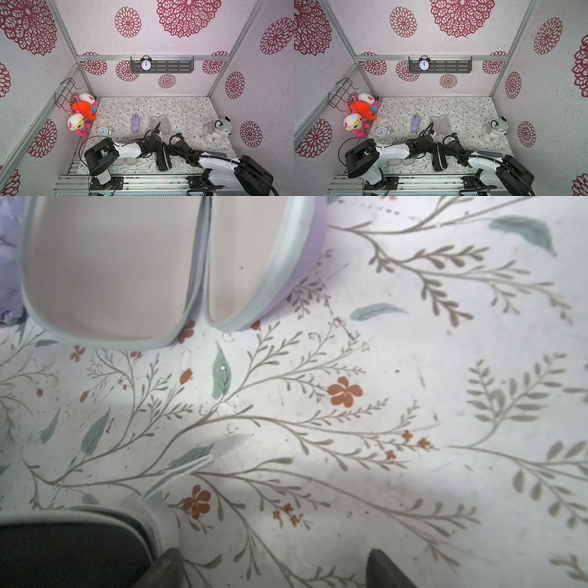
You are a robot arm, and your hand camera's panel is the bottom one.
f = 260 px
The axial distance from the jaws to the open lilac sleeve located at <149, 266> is 12 centimetres.
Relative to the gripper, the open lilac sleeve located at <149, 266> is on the left.
